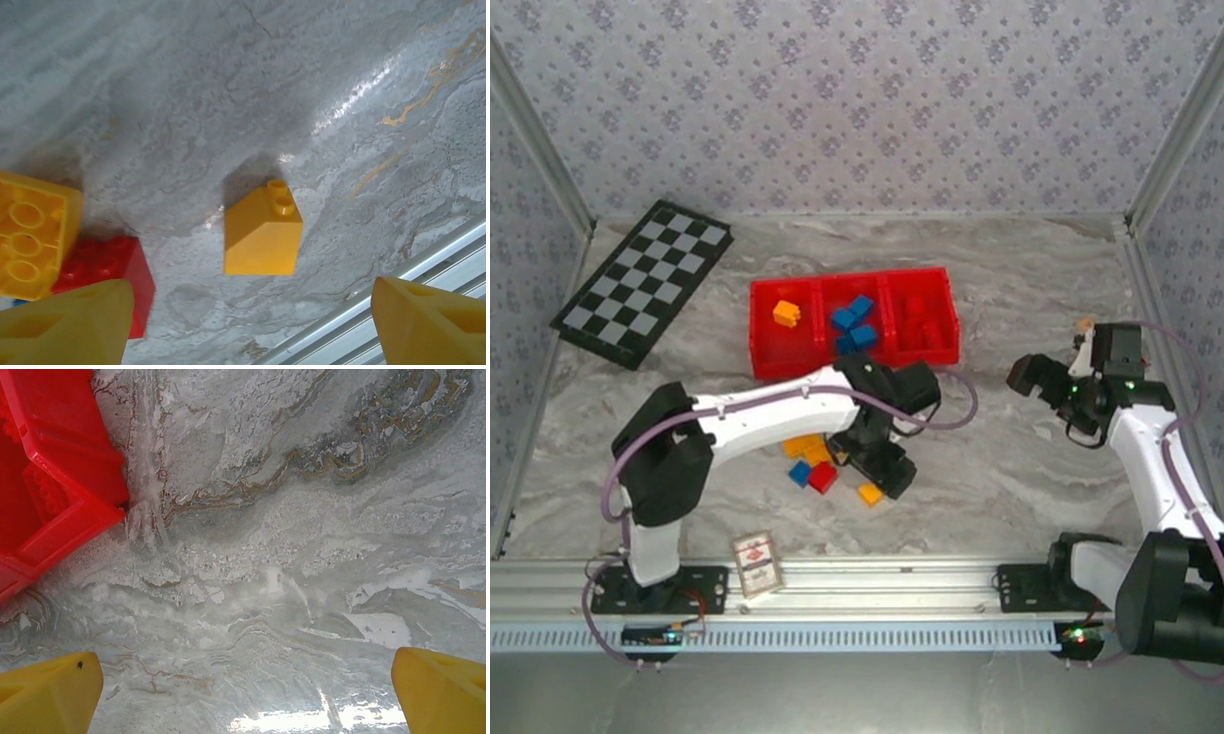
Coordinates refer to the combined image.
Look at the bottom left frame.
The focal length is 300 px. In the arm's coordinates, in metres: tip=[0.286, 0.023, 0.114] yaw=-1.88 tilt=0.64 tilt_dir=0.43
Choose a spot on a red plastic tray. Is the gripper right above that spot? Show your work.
Red plastic tray: at (68, 521)
Where the gripper would land: (320, 610)
Offset right in the picture ≈ -0.173 m
Offset up in the picture ≈ 0.063 m
Picture right, in the arm's axes = (cos(yaw), sin(yaw)) = (cos(-1.88), sin(-1.88)) = (-0.304, -0.953)
Picture up, in the arm's axes = (-sin(yaw), cos(yaw)) = (0.953, -0.304)
Move = offset right × picture right + offset up × picture up = -0.173 × (-0.304, -0.953) + 0.063 × (0.953, -0.304) = (0.113, 0.146) m
Target = tip + move = (0.286, 0.023) + (0.113, 0.146) = (0.399, 0.169) m
Length of the move = √(0.113² + 0.146²) = 0.185 m
Lined up (within 0.02 m)? 0.185 ≥ 0.02, so no
